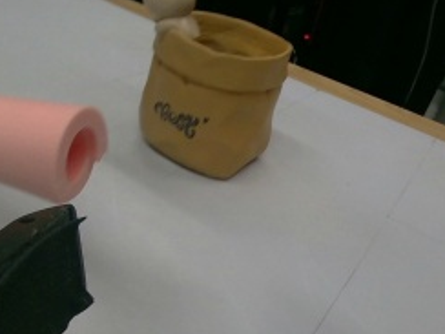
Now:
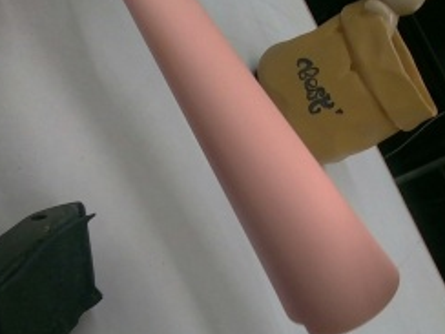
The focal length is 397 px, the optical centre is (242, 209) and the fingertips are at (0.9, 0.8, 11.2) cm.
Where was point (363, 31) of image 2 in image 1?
[171, 50]
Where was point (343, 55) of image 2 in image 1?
[174, 79]
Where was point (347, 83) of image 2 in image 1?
[191, 95]
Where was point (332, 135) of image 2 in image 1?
[221, 142]
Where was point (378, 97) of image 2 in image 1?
[218, 86]
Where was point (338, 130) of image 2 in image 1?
[220, 134]
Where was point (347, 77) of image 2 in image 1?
[188, 91]
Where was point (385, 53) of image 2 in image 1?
[193, 53]
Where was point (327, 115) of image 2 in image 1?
[202, 130]
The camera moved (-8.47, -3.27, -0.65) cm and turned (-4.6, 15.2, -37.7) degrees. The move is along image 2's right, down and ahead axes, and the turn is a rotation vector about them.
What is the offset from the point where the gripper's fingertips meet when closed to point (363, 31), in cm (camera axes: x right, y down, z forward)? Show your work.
Same point in image 1: (171, 50)
Lens distortion: small
Corrected for the turn = (171, 50) rotated by (4.6, -15.2, 37.7) degrees = (195, -41)
Shift in x = 195 - 363 = -168 px
Pixels from centre = 195 - 242 = -47 px
Depth = (focal length * move right - pixels from centre * move ahead) / shift = (397 * (-8.47) - (-47) * (-0.65)) / (-168) = (-3362.59 - 30.55) / (-168) = -3393.14 / (-168) = 20.2 cm
Right of the camera = (x - centre x) * depth / focal length = (363 - 242) * 20.2 / 397 = 6.2 cm
Down from the camera = (y - centre y) * depth / focal length = (31 - 209) * 20.2 / 397 = -9.1 cm
Offset = (right, down, depth) - fingertips = (6.2, -9.1, 20.2) - (0.9, 0.8, 11.2) = (5.3, -9.9, 9.0) cm
Would the fingertips close on that exact spot? no
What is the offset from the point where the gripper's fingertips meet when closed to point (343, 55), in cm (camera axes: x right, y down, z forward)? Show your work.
Same point in image 1: (174, 79)
Lens distortion: small
Corrected for the turn = (174, 79) rotated by (4.6, -15.2, 37.7) degrees = (179, -14)
Shift in x = 179 - 343 = -164 px
Pixels from centre = 179 - 242 = -63 px
Depth = (focal length * move right - pixels from centre * move ahead) / shift = (397 * (-8.47) - (-63) * (-0.65)) / (-164) = (-3362.59 - 40.95) / (-164) = -3403.54 / (-164) = 20.8 cm
Right of the camera = (x - centre x) * depth / focal length = (343 - 242) * 20.8 / 397 = 5.3 cm
Down from the camera = (y - centre y) * depth / focal length = (55 - 209) * 20.8 / 397 = -8.1 cm
Offset = (right, down, depth) - fingertips = (5.3, -8.1, 20.8) - (0.9, 0.8, 11.2) = (4.4, -8.9, 9.6) cm
Would the fingertips close on that exact spot? no
